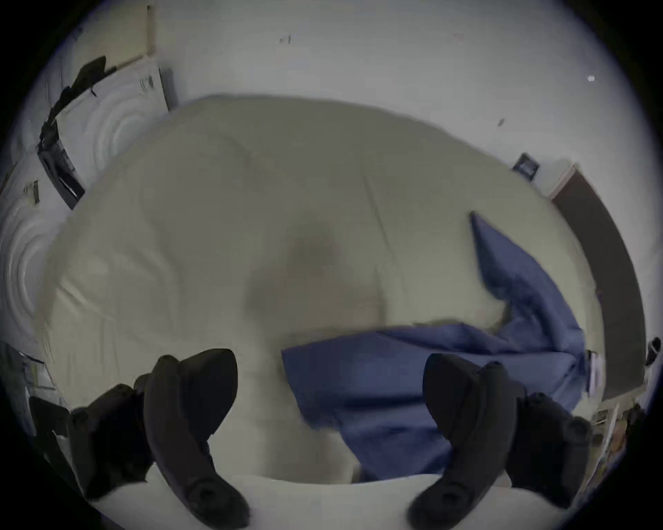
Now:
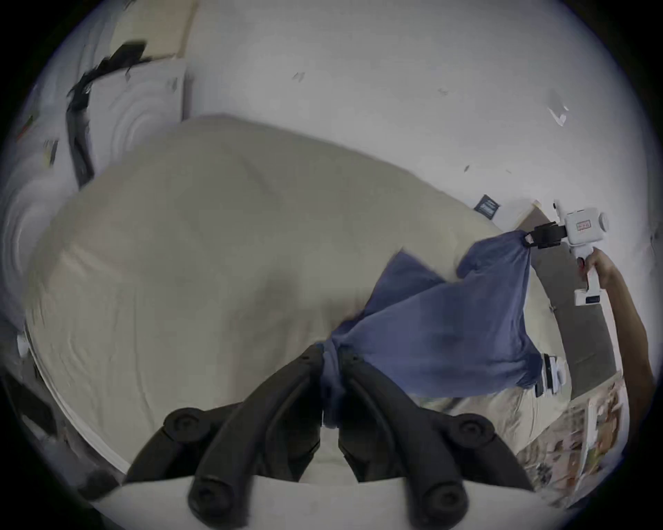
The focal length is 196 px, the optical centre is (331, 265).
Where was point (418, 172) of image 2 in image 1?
[444, 127]
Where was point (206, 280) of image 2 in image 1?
[166, 301]
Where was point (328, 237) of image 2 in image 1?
[325, 218]
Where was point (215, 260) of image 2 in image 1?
[175, 273]
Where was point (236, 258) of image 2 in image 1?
[197, 268]
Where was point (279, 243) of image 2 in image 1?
[253, 236]
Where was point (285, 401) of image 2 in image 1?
on the gripper
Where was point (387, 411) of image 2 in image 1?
on the gripper
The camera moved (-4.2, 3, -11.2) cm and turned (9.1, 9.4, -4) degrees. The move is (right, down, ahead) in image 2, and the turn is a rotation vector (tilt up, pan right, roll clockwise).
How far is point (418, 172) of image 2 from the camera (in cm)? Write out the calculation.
In image 1: (444, 127)
Lens distortion: too large to triangulate
Depth ≈ 90.3 cm
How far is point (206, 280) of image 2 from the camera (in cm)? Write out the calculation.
In image 1: (166, 301)
Lens distortion: too large to triangulate
Depth ≈ 24.2 cm
